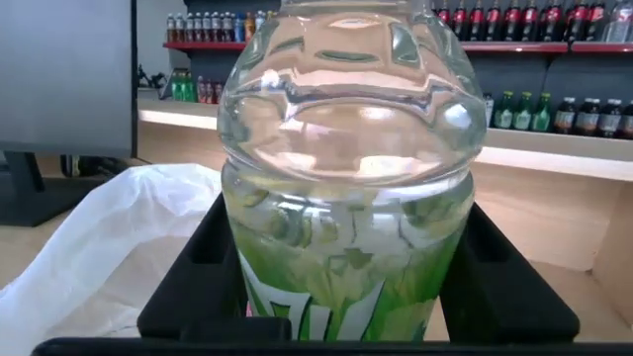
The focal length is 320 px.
Q: Which is closer to where the photo was taken from, point <594, 167> or point <549, 122>? Answer in a sentence.
A: Point <594, 167> is nearer the lens.
Q: Who's closer to the camera, point <497, 79> or point <61, 282>? Tell me briefly.
A: Looks like point <61, 282>.
Q: Give the 3D distance separating point <497, 79> and point <61, 282>. Report lengths in inches. Tell me briefly.
A: Approximately 70.3 inches.
Q: In the actual world, point <587, 167> is how far from point <549, 122> in inches? Tell me briefly.
A: Looks like 53.9 inches.
Q: what depth is point <20, 150> at
Report lengths in inches. Tell me briefly.
A: Approximately 22.4 inches.
Q: Work out how far point <587, 167> is from the camera's viewpoint. Report lengths in inches. Tell me briefly.
A: About 13.0 inches.
Q: How far is point <594, 167> to point <88, 258> in inches? Tell me briefly.
A: About 20.7 inches.
Q: What's the distance from my viewpoint to point <88, 258> in inches? Answer in a sentence.
A: I'd estimate 13.3 inches.
